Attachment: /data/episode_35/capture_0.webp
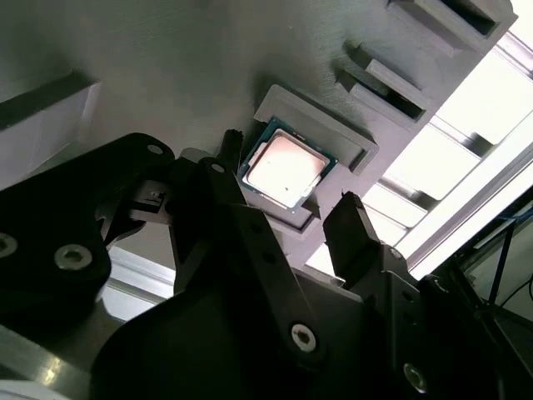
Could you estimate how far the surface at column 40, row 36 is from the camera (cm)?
14.0 centimetres.
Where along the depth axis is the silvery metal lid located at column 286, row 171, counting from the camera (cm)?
15.7 centimetres.
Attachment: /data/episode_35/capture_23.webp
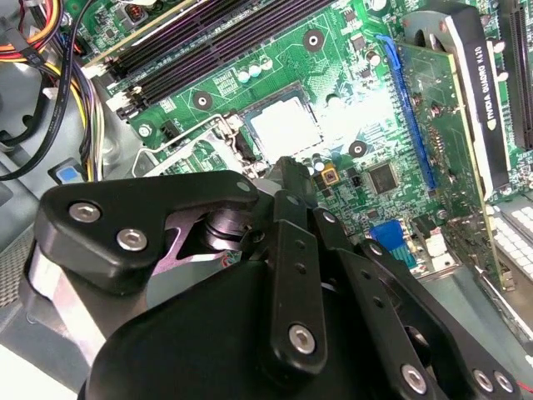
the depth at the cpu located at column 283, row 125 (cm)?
20.8 centimetres.
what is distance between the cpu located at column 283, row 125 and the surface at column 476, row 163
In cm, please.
10.8 centimetres.
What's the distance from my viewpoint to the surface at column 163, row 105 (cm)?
20.7 centimetres.
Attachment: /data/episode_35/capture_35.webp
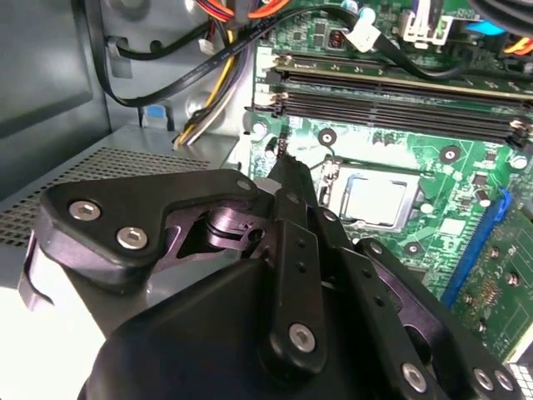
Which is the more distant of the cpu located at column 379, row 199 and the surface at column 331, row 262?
The cpu located at column 379, row 199.
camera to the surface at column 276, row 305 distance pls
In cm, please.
6.8 centimetres.
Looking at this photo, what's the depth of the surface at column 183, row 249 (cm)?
10.5 centimetres.
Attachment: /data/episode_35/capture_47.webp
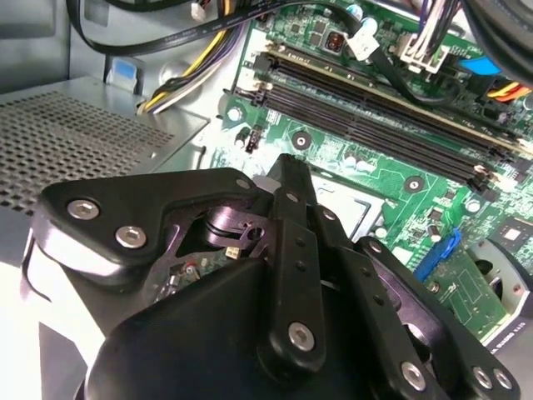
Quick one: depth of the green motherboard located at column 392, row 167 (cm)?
20.1 centimetres.
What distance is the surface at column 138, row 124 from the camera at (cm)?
17.7 centimetres.
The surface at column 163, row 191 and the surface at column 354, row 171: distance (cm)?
14.5 centimetres.
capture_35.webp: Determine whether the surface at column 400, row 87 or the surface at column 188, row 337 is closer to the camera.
The surface at column 188, row 337.
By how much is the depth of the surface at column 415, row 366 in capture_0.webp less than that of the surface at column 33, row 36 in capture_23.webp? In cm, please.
8.5 centimetres.
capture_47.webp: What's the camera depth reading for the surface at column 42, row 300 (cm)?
7.4 centimetres.
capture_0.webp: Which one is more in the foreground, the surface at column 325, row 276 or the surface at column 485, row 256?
The surface at column 325, row 276.
